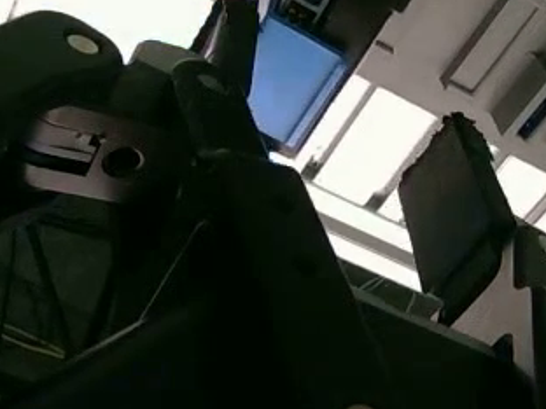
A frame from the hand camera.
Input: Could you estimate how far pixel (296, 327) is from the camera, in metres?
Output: around 0.072 metres
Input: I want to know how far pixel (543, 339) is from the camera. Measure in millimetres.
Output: around 91 millimetres
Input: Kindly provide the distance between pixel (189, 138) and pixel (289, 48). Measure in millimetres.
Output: around 60 millimetres
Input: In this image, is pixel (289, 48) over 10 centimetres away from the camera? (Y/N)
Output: Y
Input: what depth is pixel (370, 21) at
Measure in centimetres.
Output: around 15.0 centimetres
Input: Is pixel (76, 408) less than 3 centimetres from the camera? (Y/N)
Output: N
